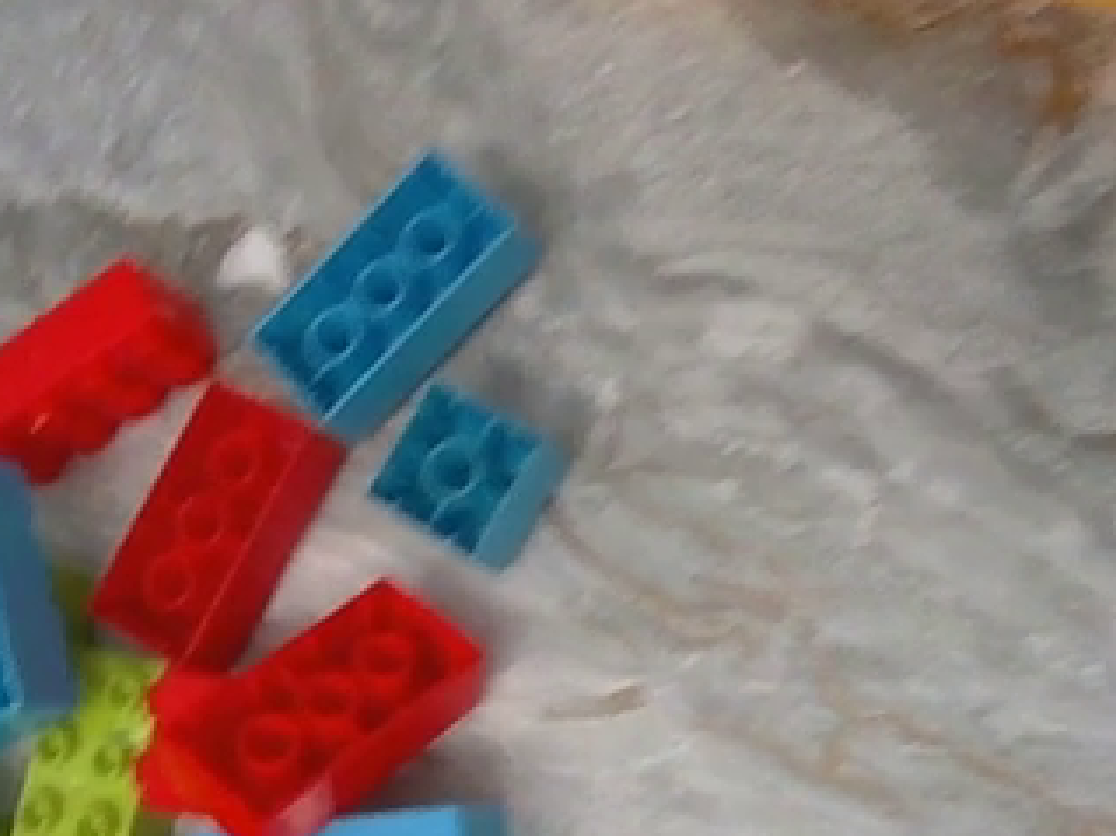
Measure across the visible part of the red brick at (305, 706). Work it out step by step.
True size ≈ 7.5 cm
Endpoints: (159, 810), (439, 611)
Size in pixels = √((439 - 159)² + (810 - 611)²) = 344 px
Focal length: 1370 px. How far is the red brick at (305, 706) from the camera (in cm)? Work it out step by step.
Distance from the camera = focal length · true size / size in pixels = 1370 · 7.5 / 344 = 29.9 cm
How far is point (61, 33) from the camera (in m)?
0.39
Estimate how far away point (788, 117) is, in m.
0.32
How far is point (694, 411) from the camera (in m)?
0.31
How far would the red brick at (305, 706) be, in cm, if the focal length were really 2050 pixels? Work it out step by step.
Distance from the camera = focal length · true size / size in pixels = 2050 · 7.5 / 344 = 44.7 cm
